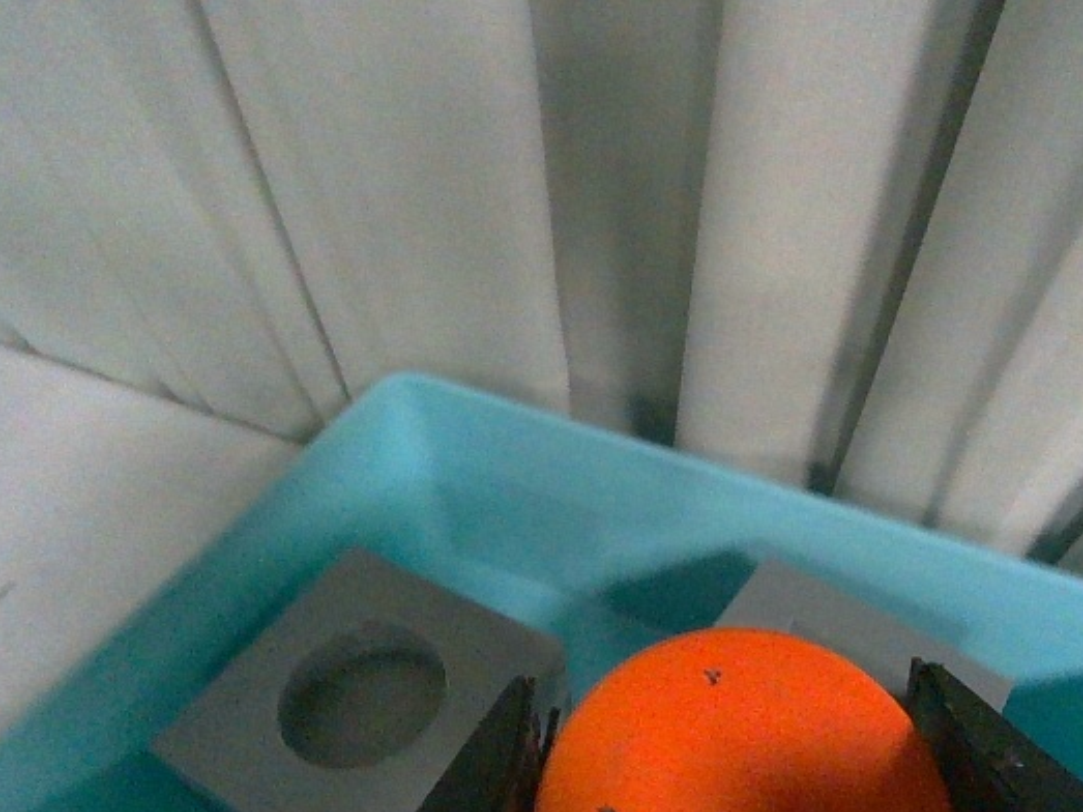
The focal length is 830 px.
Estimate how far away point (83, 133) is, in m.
0.33
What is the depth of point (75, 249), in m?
0.39
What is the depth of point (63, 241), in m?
0.39
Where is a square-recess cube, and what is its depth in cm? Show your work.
Location: (831, 612)
Edges: (739, 589), (1007, 696)
Size in the image = sqrt((1007 - 739)^2 + (696 - 589)^2) = 289 px
True size ≈ 9.0 cm
Distance = focal length * true size / size in the image = 830 * 9.0 / 289 = 25.8 cm
